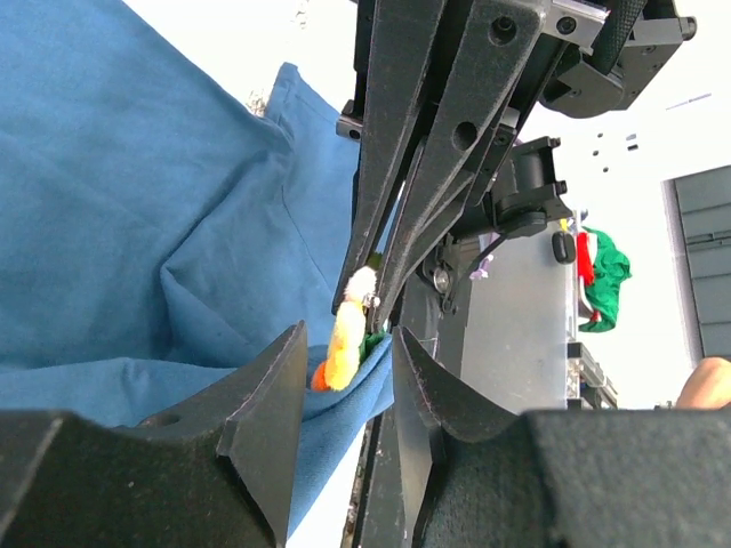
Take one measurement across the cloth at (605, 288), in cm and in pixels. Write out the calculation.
True size ≈ 25.2 cm
Edges: (603, 331), (608, 235)
Size in the image = sqrt((608 - 603)^2 + (331 - 235)^2) = 96 px
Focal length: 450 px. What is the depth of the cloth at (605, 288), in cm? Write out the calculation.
Distance = focal length * true size / size in the image = 450 * 25.2 / 96 = 118.1 cm
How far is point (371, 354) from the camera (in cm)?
17.4
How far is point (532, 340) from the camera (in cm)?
71.6
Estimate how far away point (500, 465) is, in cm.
3.8
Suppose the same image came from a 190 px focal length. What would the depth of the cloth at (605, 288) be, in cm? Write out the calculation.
Distance = focal length * true size / size in the image = 190 * 25.2 / 96 = 49.9 cm
